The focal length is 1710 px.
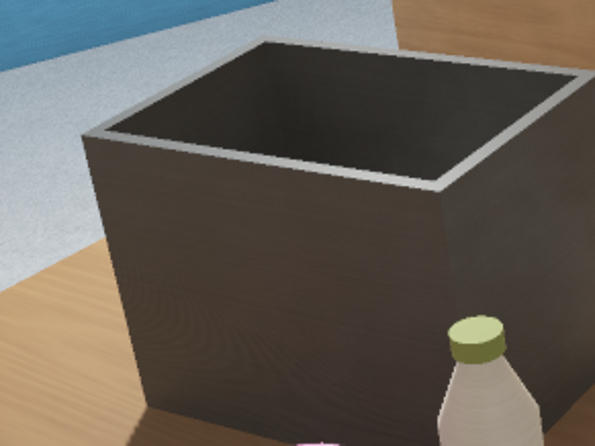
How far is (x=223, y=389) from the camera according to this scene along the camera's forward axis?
1.232 m

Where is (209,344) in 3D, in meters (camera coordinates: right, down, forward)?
(-0.061, 0.085, 1.219)

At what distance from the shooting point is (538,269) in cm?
112.6

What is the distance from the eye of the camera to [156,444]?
1244 mm

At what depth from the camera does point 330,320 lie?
3.709ft

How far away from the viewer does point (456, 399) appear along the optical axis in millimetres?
937

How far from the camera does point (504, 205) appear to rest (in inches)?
42.53

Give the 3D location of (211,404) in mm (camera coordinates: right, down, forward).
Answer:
(-61, 130, 1248)

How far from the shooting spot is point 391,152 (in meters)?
1.293

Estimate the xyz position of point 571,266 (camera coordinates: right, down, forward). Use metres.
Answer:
(0.187, 0.030, 1.160)

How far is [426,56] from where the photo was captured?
123.8 cm

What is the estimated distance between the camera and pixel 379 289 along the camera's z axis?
3.574 ft
